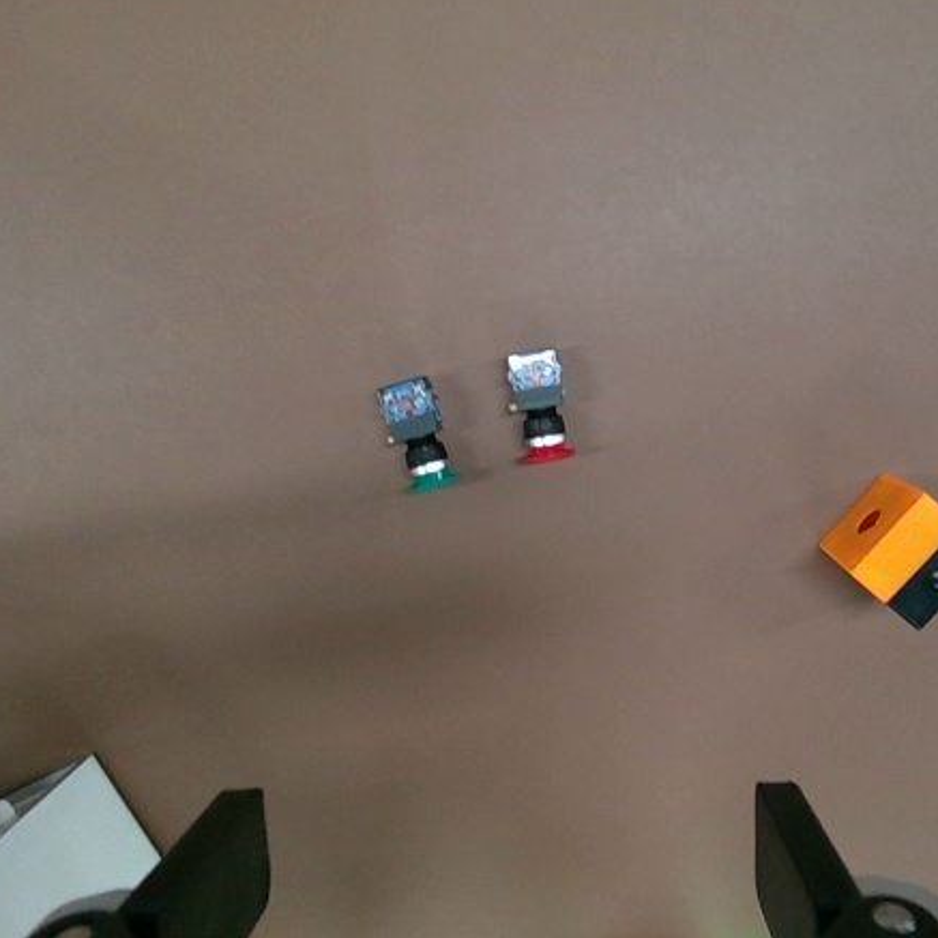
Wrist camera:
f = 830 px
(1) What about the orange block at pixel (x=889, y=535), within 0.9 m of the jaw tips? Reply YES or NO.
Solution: YES
